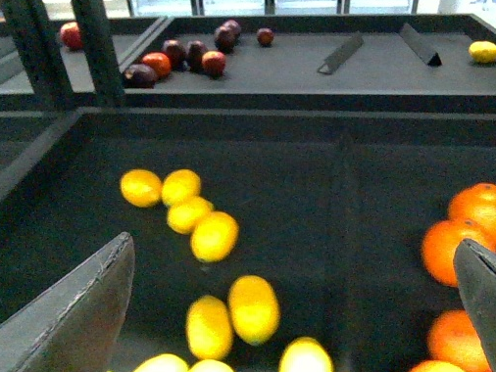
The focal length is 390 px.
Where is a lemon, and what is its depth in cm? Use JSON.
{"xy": [254, 304], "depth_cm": 49.1}
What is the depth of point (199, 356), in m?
0.47
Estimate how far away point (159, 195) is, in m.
0.72
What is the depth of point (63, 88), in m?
0.93
